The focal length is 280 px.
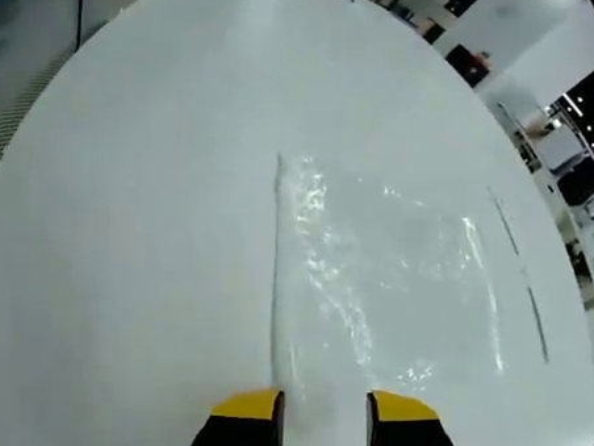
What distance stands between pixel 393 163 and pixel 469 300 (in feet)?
0.503

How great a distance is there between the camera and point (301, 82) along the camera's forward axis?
277mm

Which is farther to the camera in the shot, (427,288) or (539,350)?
(539,350)

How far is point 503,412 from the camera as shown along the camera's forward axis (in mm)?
164

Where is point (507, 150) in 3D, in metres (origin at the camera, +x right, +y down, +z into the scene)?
(0.637, -0.250, 0.659)

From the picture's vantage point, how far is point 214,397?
0.106 metres

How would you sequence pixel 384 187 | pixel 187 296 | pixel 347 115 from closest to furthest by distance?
pixel 187 296 → pixel 384 187 → pixel 347 115

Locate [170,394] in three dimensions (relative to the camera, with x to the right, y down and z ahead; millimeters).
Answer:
(-60, 74, 99)

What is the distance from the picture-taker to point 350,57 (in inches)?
15.50

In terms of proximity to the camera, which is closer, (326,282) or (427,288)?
(326,282)

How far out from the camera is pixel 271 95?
240mm

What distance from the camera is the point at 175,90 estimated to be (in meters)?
0.197

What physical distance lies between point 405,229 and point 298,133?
120mm

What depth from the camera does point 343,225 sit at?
19.2cm

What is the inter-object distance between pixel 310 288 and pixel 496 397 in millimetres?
212

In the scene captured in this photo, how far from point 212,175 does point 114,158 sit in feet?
0.221

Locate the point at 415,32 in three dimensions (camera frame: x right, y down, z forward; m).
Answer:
(0.643, -1.144, 1.234)

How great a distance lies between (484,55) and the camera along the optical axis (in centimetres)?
201.8

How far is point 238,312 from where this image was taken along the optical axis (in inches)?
5.24

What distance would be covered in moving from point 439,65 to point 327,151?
38.57 inches

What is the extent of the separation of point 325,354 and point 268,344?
3.3 cm

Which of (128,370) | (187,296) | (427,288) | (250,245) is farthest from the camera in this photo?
(427,288)
